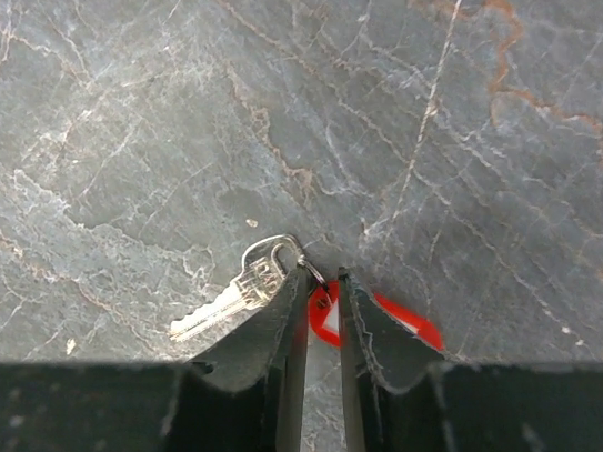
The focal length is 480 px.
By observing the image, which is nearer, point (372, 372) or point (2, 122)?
point (372, 372)

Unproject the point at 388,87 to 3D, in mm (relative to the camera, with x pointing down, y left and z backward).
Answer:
(-44, -28, -152)

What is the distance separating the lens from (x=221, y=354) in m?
0.083

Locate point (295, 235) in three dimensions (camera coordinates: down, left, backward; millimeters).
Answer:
(3, 2, -159)

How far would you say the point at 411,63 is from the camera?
151mm

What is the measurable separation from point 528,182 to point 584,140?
0.023 meters

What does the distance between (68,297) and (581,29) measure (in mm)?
189

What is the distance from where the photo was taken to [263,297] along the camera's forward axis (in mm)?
161

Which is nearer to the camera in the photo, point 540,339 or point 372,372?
point 372,372

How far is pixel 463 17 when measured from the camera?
14.9 centimetres

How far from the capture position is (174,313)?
0.163m

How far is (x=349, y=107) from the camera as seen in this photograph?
15.3 cm

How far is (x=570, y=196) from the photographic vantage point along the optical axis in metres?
0.155

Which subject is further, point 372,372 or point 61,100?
point 61,100

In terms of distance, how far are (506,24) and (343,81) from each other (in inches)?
2.17

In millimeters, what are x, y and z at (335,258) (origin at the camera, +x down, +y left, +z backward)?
(11, -12, -160)

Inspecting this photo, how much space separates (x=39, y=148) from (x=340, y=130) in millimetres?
96

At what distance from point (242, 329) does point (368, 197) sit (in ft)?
0.246

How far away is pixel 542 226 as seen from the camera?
6.17 inches

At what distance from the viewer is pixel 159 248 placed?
0.160 m

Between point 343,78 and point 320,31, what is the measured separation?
0.053ft
